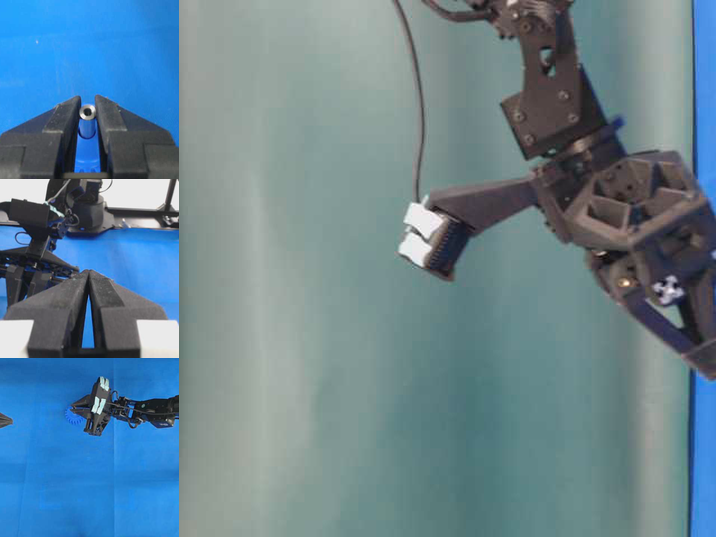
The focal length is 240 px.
pixel 5,22 / pixel 50,75 distance (centimeters): 9.9
camera distance difference pixel 53,100 vs the shaft @ 87,111 (centimeters): 11.6
pixel 50,75 depth value (centimeters): 26.2
pixel 8,106 depth (from camera) (centimeters): 23.9
camera-to-pixel 66,9 distance (centimeters): 31.9
